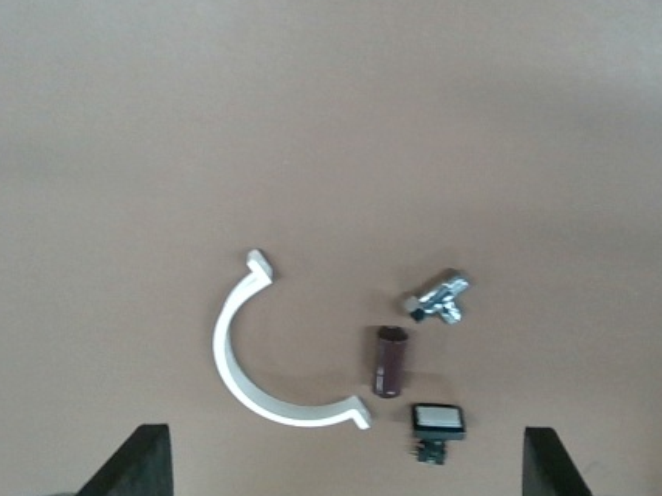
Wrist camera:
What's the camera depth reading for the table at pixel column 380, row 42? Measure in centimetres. 47.6 centimeters
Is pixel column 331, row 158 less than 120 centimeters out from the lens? yes
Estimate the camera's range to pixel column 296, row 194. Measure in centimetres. 52.2 centimeters
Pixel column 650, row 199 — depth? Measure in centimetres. 50.8 centimeters
